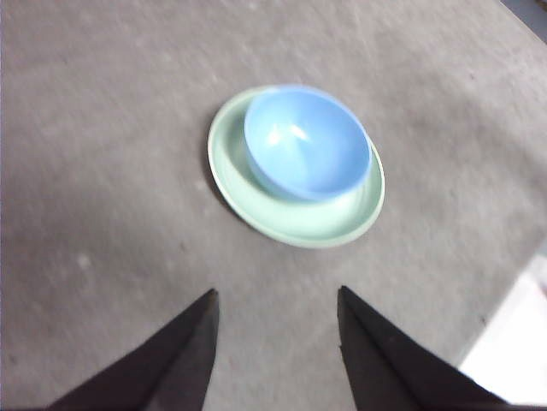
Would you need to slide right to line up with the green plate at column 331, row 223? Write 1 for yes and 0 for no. 1
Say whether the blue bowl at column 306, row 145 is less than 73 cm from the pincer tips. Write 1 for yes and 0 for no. 1
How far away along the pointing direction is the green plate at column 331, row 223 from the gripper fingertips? 28.0 cm along the approach axis.
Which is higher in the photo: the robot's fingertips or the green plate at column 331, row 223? The green plate at column 331, row 223 is higher in the photo.
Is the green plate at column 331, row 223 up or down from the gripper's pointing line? The gripper should go down.
